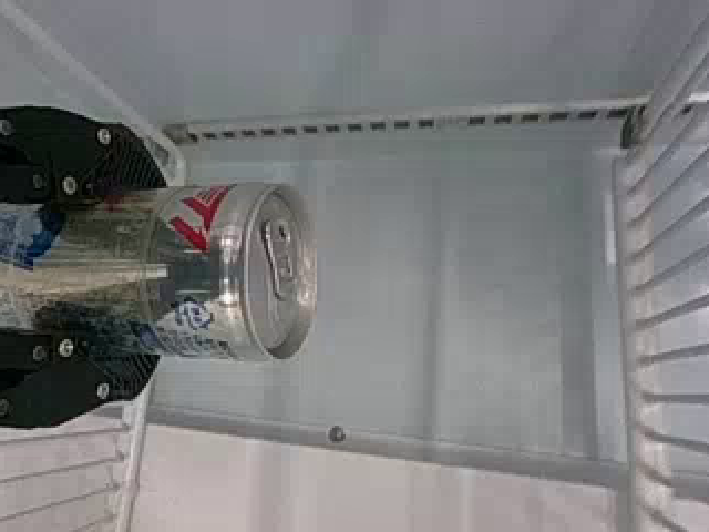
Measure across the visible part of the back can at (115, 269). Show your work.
True size ≈ 4.6 cm
Opposite edges: (115, 198), (115, 349)
Size in pixels = 349 - 198 = 151 px
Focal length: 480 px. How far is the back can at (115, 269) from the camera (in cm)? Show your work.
Distance from the camera = focal length × true size / size in pixels = 480 × 4.6 / 151 = 14.6 cm
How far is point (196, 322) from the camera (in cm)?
13.5
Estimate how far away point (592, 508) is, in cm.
23.1
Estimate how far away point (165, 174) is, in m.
0.335
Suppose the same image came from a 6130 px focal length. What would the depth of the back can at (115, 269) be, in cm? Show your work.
Distance from the camera = focal length × true size / size in pixels = 6130 × 4.6 / 151 = 186.7 cm
